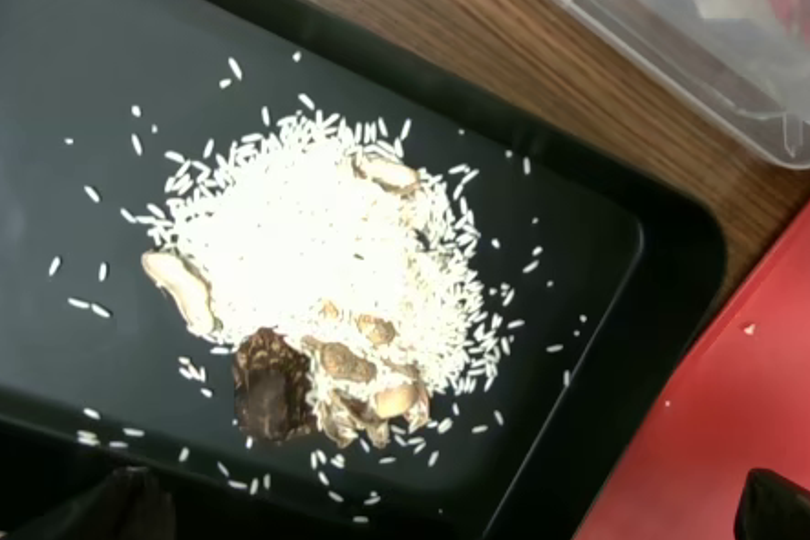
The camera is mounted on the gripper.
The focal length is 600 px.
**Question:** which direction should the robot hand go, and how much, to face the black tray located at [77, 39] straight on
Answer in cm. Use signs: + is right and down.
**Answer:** -11.7, -6.2

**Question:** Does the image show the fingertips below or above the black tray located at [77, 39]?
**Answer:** below

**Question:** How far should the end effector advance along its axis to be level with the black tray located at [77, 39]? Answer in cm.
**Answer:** 12.8

